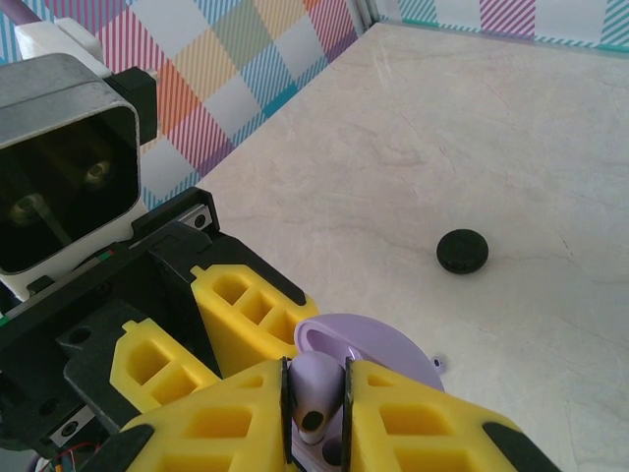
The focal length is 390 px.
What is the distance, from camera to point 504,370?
1.071 feet

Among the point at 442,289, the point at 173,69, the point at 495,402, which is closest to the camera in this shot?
the point at 495,402

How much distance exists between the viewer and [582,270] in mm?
345

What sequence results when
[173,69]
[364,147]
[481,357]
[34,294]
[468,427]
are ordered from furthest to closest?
1. [173,69]
2. [364,147]
3. [481,357]
4. [34,294]
5. [468,427]

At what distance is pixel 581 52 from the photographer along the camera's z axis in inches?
19.20

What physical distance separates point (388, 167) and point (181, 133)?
38.4cm

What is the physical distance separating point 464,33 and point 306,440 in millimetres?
692

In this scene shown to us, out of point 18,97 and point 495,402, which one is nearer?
point 18,97

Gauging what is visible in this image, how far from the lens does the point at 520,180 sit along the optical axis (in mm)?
421

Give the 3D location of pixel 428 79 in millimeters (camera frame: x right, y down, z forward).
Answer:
(180, -239, 581)

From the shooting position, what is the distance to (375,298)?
413mm

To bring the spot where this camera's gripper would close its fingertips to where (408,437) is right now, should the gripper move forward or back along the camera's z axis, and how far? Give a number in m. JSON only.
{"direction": "back", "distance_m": 0.034}

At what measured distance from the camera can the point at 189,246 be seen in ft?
0.449

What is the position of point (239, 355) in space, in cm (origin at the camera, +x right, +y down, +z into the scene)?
(-2.4, 4.0, 13.0)

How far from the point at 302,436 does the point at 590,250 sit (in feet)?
1.211

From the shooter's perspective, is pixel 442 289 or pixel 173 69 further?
pixel 173 69

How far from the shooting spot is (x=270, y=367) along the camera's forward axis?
0.085 m

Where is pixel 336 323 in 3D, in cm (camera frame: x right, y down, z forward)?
(0.7, 2.4, 10.8)

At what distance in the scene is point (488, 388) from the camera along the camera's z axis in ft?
1.061

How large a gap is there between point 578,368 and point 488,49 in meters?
0.462

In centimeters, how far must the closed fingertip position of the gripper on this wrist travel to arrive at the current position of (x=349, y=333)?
1.8

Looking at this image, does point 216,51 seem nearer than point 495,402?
No

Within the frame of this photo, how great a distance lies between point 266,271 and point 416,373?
60 millimetres

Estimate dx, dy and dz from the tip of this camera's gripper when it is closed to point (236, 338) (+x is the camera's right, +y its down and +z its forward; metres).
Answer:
(-0.025, -0.002, 0.031)

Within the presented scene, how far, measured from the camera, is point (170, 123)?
66.3cm

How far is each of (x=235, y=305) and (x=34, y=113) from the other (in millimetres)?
73

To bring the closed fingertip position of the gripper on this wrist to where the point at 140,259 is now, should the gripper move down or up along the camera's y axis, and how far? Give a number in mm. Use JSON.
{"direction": "up", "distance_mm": 28}
